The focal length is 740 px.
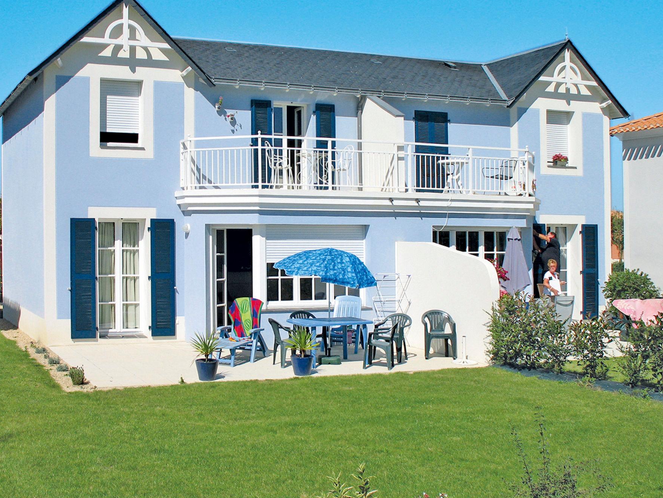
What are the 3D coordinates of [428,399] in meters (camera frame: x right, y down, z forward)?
(1.33, 2.06, 10.21)

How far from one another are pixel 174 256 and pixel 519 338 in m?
7.35

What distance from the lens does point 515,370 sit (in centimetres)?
1245

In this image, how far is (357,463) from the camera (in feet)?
23.9

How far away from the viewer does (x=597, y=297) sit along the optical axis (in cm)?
1920

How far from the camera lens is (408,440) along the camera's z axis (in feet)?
26.5

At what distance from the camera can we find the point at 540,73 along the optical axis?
61.9 ft

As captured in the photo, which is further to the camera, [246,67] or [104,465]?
[246,67]

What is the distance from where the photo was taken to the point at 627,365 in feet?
36.6

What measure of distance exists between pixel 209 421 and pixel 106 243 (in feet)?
26.0

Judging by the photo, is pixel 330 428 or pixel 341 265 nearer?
pixel 330 428

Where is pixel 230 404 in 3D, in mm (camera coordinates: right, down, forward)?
(-1328, 2045, 9702)

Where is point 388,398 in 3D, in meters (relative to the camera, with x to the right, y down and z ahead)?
(0.78, 2.06, 10.21)

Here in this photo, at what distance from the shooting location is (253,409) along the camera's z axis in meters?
9.45

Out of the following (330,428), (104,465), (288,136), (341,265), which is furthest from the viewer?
(288,136)

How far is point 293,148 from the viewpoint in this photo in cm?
1429

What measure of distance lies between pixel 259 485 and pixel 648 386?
278 inches

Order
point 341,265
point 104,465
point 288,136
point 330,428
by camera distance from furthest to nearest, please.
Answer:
1. point 288,136
2. point 341,265
3. point 330,428
4. point 104,465

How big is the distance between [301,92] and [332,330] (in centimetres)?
612

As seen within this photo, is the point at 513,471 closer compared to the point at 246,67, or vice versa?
the point at 513,471

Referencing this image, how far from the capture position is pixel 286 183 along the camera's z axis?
49.9ft

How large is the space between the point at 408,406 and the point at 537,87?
481 inches

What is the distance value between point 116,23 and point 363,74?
626 centimetres
